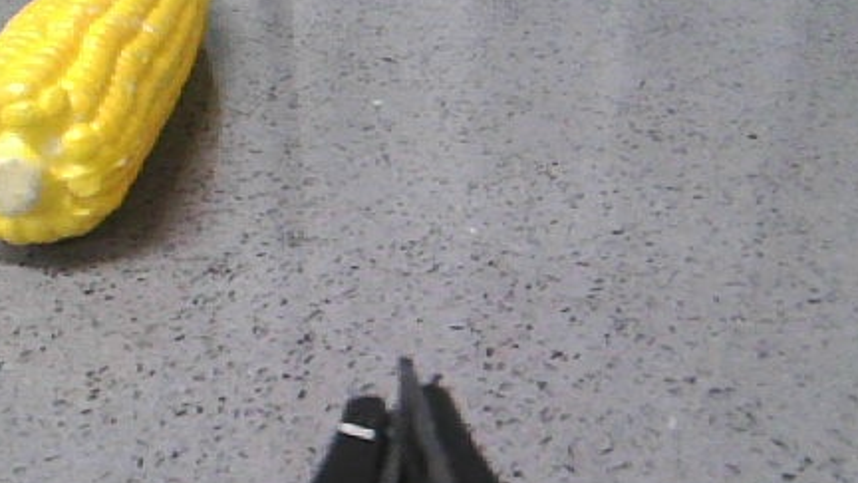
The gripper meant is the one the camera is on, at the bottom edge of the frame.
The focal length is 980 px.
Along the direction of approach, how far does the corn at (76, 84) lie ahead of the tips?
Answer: 5.1 inches
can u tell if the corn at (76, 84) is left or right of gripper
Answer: left
